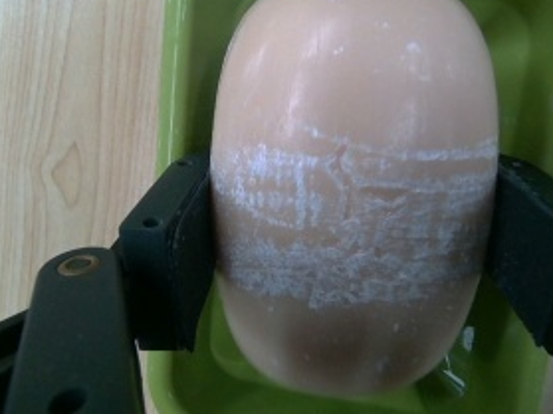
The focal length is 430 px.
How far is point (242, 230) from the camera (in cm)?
7.1
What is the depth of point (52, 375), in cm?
4.5
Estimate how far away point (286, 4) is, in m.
0.068
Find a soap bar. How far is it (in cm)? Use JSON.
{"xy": [353, 151], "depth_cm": 6.3}
